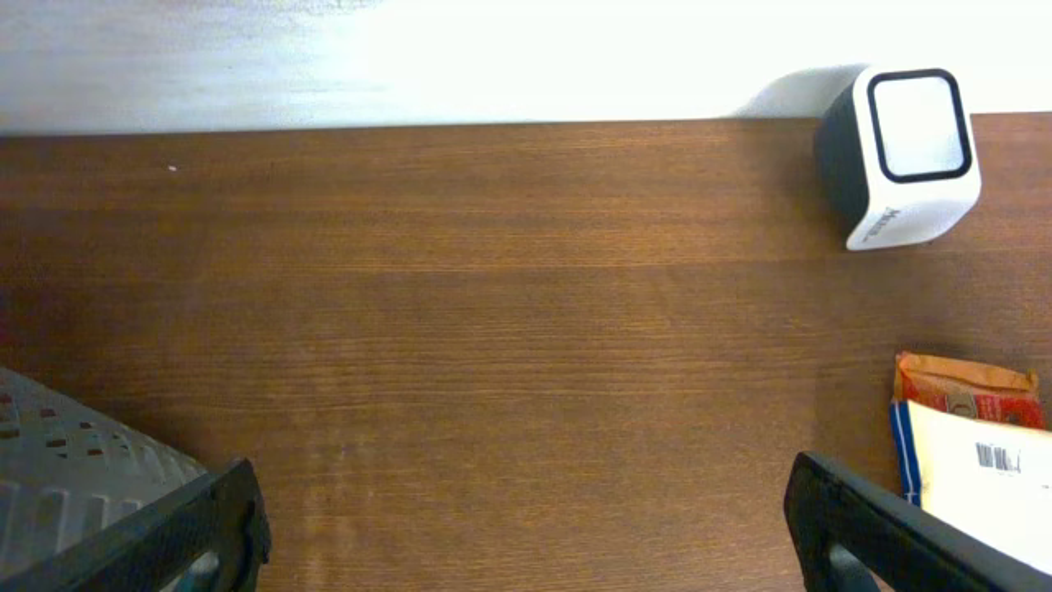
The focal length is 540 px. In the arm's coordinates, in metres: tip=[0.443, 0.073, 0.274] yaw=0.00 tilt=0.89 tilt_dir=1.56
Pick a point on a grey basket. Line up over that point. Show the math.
Grey basket: pixel (86, 469)
Going straight down, the gripper lands at: (521, 529)
Error right in the image ≈ -0.179 m
Error up in the image ≈ 0.016 m
Image right, in the arm's axes = (cos(yaw), sin(yaw)) = (cos(0.00), sin(0.00)) = (1.000, 0.000)
Image up, in the arm's axes = (-sin(yaw), cos(yaw)) = (0.000, 1.000)
Move = error right × image right + error up × image up = -0.179 × (1.000, 0.000) + 0.016 × (0.000, 1.000) = (-0.179, 0.016) m
Target = tip + move = (0.443, 0.073) + (-0.179, 0.016) = (0.264, 0.089) m
Distance to move = √((-0.179)² + 0.016²) = 0.180 m
Lined up already (within 0.02 m)? 0.180 ≥ 0.02, so no
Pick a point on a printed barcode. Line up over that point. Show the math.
Printed barcode: pixel (995, 459)
Going straight down, the gripper lands at: (521, 529)
Error right in the image ≈ 0.303 m
Error up in the image ≈ 0.042 m
Image right, in the arm's axes = (cos(yaw), sin(yaw)) = (cos(0.00), sin(0.00)) = (1.000, 0.000)
Image up, in the arm's axes = (-sin(yaw), cos(yaw)) = (0.000, 1.000)
Move = error right × image right + error up × image up = 0.303 × (1.000, 0.000) + 0.042 × (0.000, 1.000) = (0.303, 0.042) m
Target = tip + move = (0.443, 0.073) + (0.303, 0.042) = (0.746, 0.115) m
Distance to move = √(0.303² + 0.042²) = 0.306 m
Lined up already (within 0.02 m)? 0.306 ≥ 0.02, so no
